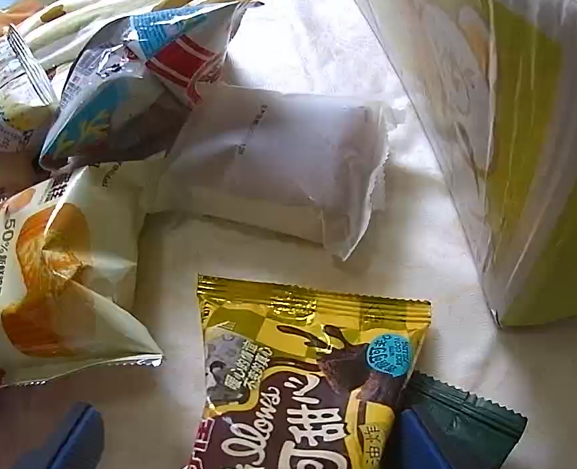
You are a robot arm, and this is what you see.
I want to know how far pixel x=553, y=236 is from the camera. (Unit: millimetres) 86 millimeters.
How far away does pixel x=397, y=294 sit from the point where this was shot? (Unit: millimetres) 153 millimeters.
What's the depth of pixel x=25, y=348 in this frame? (Unit: millimetres) 126 millimeters.
Need depth of pixel x=315, y=31 from the camera. (Unit: millimetres) 259 millimeters.
So how far away from us is pixel x=521, y=346 in this picture? (Unit: millimetres) 129 millimeters.
how far between pixel x=315, y=31 and pixel x=25, y=348
(Unit: millimetres) 254 millimeters.
What is the distance between the camera and pixel x=534, y=271? (Unit: millimetres) 101 millimeters.
Please report the distance between the lens and pixel x=491, y=413. (Unit: millimetres) 110 millimeters.
